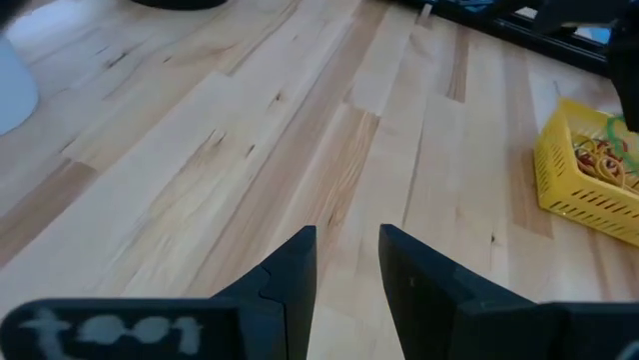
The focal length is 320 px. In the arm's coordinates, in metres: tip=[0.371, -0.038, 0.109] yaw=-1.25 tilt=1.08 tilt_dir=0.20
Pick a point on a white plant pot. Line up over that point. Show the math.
White plant pot: at (18, 89)
Going straight down, the gripper lands at: (294, 338)
Error right in the picture ≈ -0.222 m
Error up in the picture ≈ 0.152 m
Picture right, in the arm's axes = (cos(yaw), sin(yaw)) = (cos(-1.25), sin(-1.25)) = (0.315, -0.949)
Picture up, in the arm's axes = (-sin(yaw), cos(yaw)) = (0.949, 0.315)
Move = error right × picture right + error up × picture up = -0.222 × (0.315, -0.949) + 0.152 × (0.949, 0.315) = (0.074, 0.259) m
Goal = tip + move = (0.371, -0.038) + (0.074, 0.259) = (0.445, 0.221) m
Length of the move = √(0.074² + 0.259²) = 0.269 m
Already lined up (within 0.02 m)? 0.269 ≥ 0.02, so no
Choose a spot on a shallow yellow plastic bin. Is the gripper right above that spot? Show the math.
Shallow yellow plastic bin: at (575, 195)
Going straight down, the gripper lands at: (294, 338)
Error right in the picture ≈ 0.223 m
Error up in the picture ≈ 0.112 m
Picture right, in the arm's axes = (cos(yaw), sin(yaw)) = (cos(-1.25), sin(-1.25)) = (0.315, -0.949)
Picture up, in the arm's axes = (-sin(yaw), cos(yaw)) = (0.949, 0.315)
Move = error right × picture right + error up × picture up = 0.223 × (0.315, -0.949) + 0.112 × (0.949, 0.315) = (0.177, -0.176) m
Goal = tip + move = (0.371, -0.038) + (0.177, -0.176) = (0.548, -0.214) m
Length of the move = √(0.177² + (-0.176)²) = 0.250 m
Lined up (within 0.02 m)? 0.250 ≥ 0.02, so no
